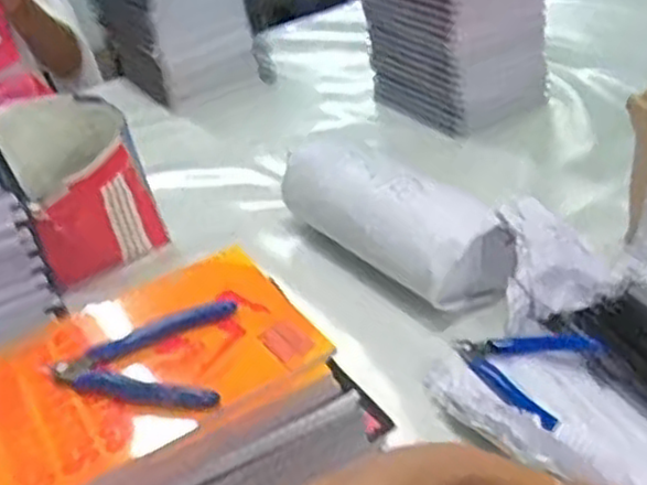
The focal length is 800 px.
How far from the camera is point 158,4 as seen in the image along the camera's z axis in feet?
3.62

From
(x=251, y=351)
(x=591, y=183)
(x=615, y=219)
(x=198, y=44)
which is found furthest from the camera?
(x=198, y=44)

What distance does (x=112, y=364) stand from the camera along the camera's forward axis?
20.11 inches

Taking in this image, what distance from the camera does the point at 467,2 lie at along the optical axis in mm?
880

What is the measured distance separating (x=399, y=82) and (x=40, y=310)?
1.959ft

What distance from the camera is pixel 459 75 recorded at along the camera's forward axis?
0.94 m

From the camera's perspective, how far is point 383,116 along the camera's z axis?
101.6cm

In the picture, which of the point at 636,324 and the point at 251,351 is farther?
the point at 636,324

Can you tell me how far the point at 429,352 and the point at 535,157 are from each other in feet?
1.17

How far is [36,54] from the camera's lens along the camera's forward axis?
49.59 inches

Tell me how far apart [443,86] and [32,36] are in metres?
0.65

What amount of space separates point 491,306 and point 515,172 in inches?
12.89

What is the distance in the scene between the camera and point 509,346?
2.132ft

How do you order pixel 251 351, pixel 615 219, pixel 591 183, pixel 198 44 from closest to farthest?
1. pixel 251 351
2. pixel 615 219
3. pixel 591 183
4. pixel 198 44

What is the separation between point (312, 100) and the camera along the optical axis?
3.959 feet

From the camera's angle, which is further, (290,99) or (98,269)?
(290,99)

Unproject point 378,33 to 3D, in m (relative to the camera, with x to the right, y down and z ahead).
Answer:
(0.072, -0.272, 1.029)

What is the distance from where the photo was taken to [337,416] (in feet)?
1.60

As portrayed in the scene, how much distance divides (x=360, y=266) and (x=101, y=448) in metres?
0.35

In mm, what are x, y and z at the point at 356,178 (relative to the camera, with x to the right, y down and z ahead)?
(32, -63, 772)

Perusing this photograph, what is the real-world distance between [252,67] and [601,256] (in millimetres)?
653

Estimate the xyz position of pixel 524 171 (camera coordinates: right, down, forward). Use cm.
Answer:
(24.2, -8.6, 94.2)

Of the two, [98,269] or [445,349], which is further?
[98,269]
